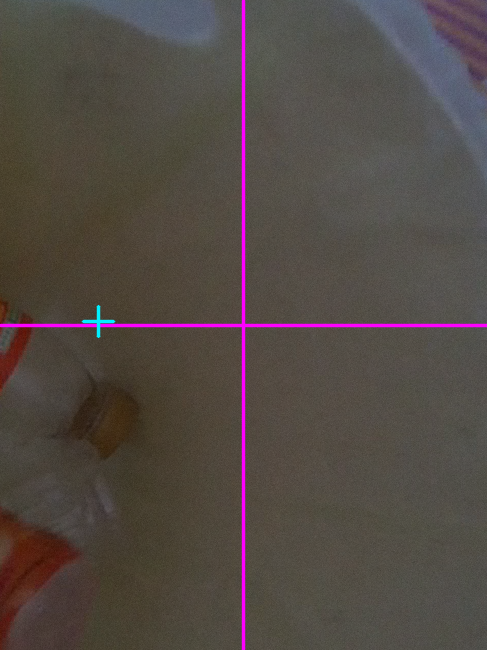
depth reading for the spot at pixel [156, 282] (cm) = 34.0
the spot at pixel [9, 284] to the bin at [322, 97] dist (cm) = 24.5
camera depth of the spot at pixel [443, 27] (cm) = 44.8
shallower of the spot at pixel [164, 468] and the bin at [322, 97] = bin at [322, 97]
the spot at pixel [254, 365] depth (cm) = 30.5
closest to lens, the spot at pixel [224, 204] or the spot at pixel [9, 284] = spot at pixel [224, 204]
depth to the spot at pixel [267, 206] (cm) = 26.1
